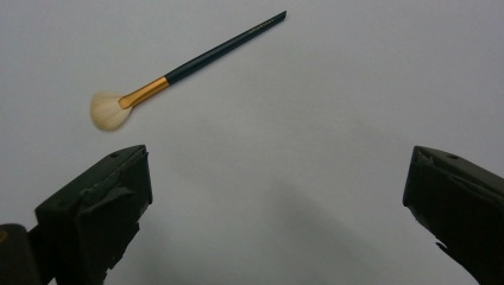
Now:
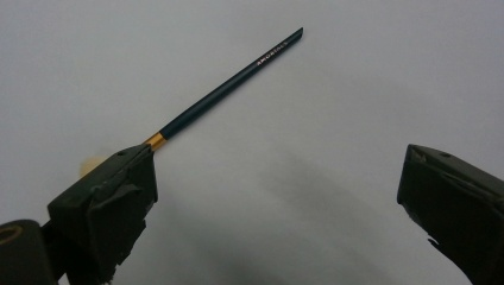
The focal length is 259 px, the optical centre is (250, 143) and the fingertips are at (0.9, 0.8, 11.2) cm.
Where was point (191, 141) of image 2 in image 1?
[189, 89]
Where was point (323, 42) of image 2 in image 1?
[302, 22]
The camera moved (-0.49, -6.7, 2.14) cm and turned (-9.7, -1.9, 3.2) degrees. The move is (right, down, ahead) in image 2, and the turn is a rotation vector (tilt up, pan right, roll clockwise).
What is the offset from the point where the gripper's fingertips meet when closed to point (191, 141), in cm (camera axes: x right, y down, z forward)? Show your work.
Match in image 1: (189, 89)
Lens distortion: small
Without the rotation = (189, 89) rotated by (9.7, 1.9, -3.2) degrees = (191, 45)
Parallax in y = 45 − 141 = -96 px
Pixels from centre = 45 − 143 = -98 px
Depth = (focal length × move down − pixels from centre × move ahead) ÷ parallax = (259 × (-6.7) − (-98) × 2.14) ÷ (-96) = (-1735.3 − (-209.72)) ÷ (-96) = -1525.58 ÷ (-96) = 15.9 cm
Right of the camera = (x − centre x) × depth ÷ focal length = (191 − 250) × 15.9 ÷ 259 = -3.6 cm
Down from the camera = (y − centre y) × depth ÷ focal length = (141 − 143) × 15.9 ÷ 259 = -0.1 cm
Offset = (right, down, depth) − fingertips = (-3.6, -0.1, 15.9) − (0.9, 0.8, 11.2) = (-4.5, -0.9, 4.7) cm
If I closed now, would that point be between the fingertips? no
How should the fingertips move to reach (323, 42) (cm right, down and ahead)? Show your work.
Match in image 1: (302, 22)
Lens distortion: small
Without the rotation = (302, 22) rotated by (9.7, 1.9, -3.2) degrees = (308, -41)
Parallax in y = -41 − 42 = -83 px
Pixels from centre = -41 − 143 = -184 px
Depth = (focal length × move down − pixels from centre × move ahead) ÷ parallax = (259 × (-6.7) − (-184) × 2.14) ÷ (-83) = (-1735.3 − (-393.76)) ÷ (-83) = -1341.54 ÷ (-83) = 16.2 cm
Right of the camera = (x − centre x) × depth ÷ focal length = (323 − 250) × 16.2 ÷ 259 = 4.6 cm
Down from the camera = (y − centre y) × depth ÷ focal length = (42 − 143) × 16.2 ÷ 259 = -6.3 cm
Offset = (right, down, depth) − fingertips = (4.6, -6.3, 16.2) − (0.9, 0.8, 11.2) = (3.7, -7.1, 5.0) cm
If I closed now, would that point be between the fingertips? no
